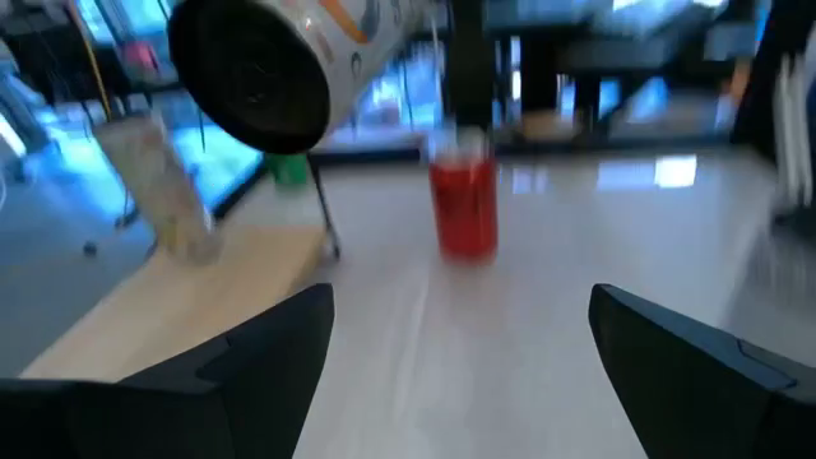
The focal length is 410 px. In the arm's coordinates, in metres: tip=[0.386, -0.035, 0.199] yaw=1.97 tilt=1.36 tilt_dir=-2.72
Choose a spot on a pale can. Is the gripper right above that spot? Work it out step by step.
Pale can: pixel (157, 185)
Where the gripper would land: below the image
Gap right in the image ~ -0.255 m
Gap up in the image ~ 0.261 m
Image right, in the arm's axes = (cos(yaw), sin(yaw)) = (cos(1.97), sin(1.97)) = (-0.389, 0.921)
Image up, in the arm's axes = (-sin(yaw), cos(yaw)) = (-0.921, -0.389)
Move = gap right * image right + gap up * image up = -0.255 * (-0.389, 0.921) + 0.261 * (-0.921, -0.389) = (-0.141, -0.336) m
New position = tip + move = (0.386, -0.035) + (-0.141, -0.336) = (0.245, -0.371) m
Length of the move = sqrt((-0.141)**2 + (-0.336)**2) = 0.364 m
Lined up (within 0.02 m)? 0.364 >= 0.02, so no
